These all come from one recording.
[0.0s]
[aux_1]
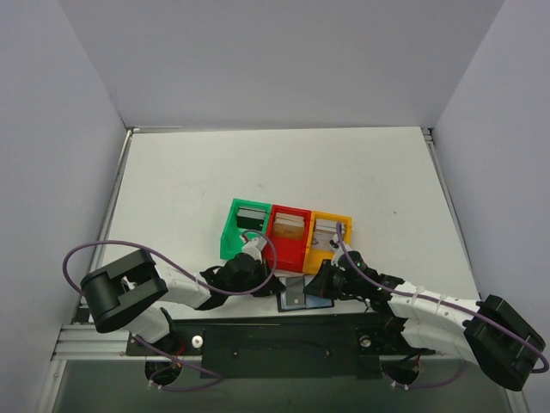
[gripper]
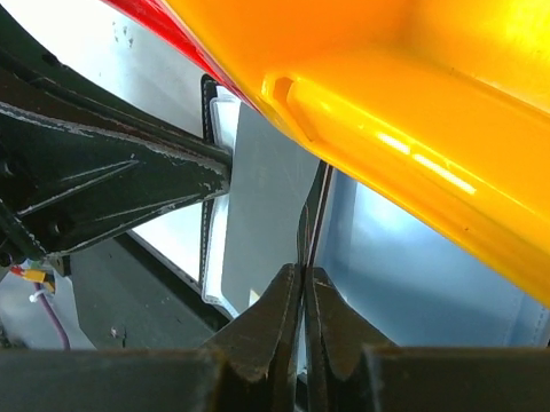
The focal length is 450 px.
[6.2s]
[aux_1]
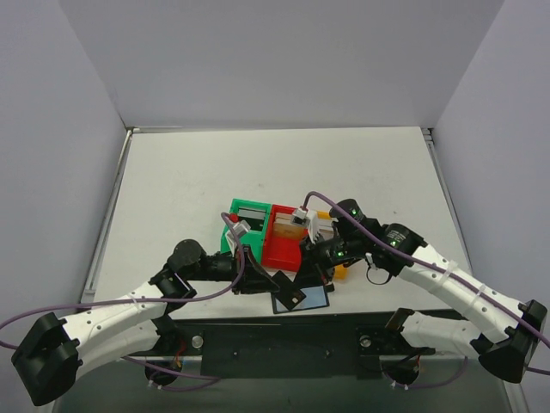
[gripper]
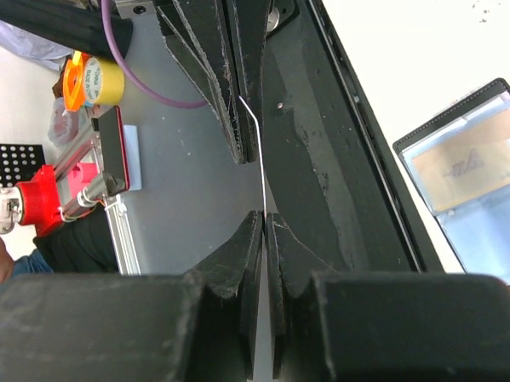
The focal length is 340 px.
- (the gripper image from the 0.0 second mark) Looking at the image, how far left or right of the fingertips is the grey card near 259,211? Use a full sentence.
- Centering the tool tip on the grey card near 259,211 calls for a sideways translation of 1.7 cm to the left.
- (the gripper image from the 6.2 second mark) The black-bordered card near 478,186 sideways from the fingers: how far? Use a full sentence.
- The horizontal offset in the image from the tool tip to the black-bordered card near 478,186 is 17.5 cm to the right.
